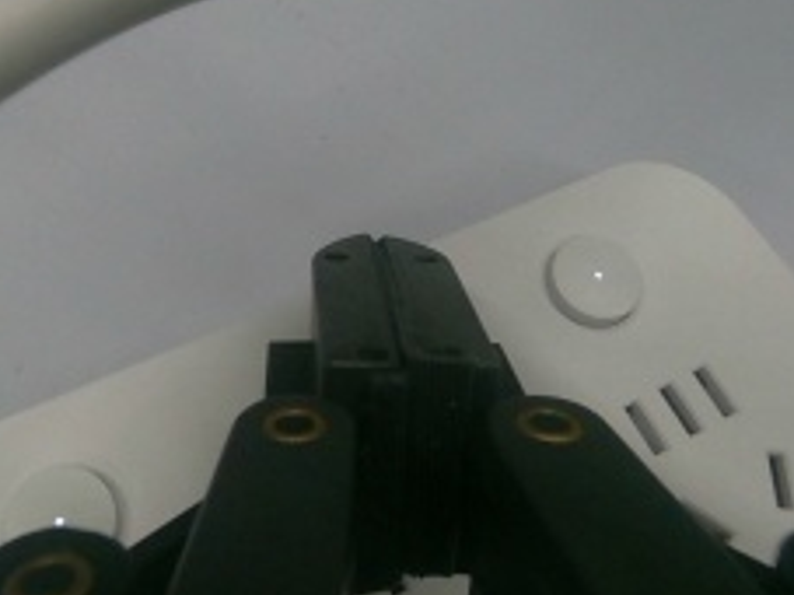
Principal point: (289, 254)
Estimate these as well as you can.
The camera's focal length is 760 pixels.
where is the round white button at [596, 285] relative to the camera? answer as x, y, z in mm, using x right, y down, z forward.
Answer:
48, 5, 118
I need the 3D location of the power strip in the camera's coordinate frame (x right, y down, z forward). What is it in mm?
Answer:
57, 10, 118
